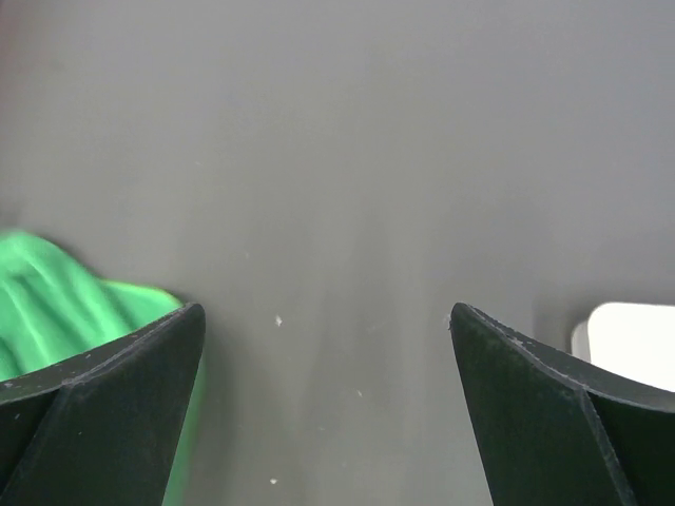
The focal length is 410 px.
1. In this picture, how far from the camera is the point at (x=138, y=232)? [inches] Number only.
13.4
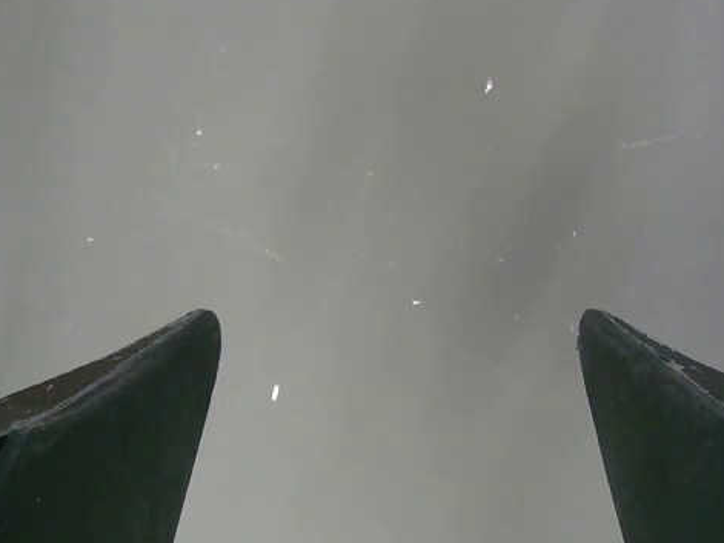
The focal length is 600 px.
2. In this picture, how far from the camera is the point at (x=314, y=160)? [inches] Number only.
11.9
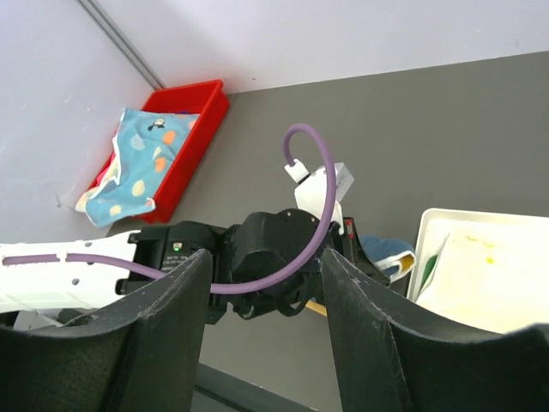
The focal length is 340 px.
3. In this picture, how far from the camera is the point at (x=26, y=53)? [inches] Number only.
30.5
